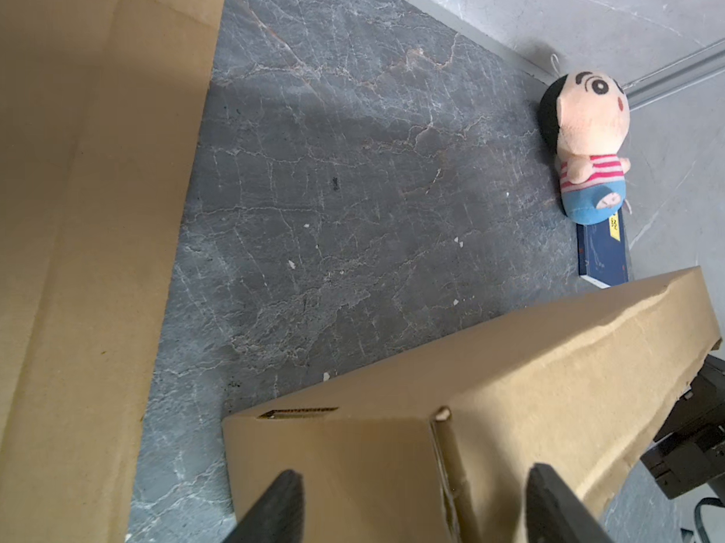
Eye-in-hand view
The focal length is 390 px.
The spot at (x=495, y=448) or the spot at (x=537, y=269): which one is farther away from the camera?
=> The spot at (x=537, y=269)
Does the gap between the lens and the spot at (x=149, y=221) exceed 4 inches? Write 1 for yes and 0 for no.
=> 1
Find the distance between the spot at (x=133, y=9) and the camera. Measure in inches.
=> Roughly 8.5 inches
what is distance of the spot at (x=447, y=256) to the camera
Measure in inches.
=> Roughly 13.2 inches
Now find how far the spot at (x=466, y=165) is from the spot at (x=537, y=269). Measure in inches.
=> Roughly 5.7 inches
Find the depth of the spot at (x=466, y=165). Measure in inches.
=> Roughly 14.6 inches
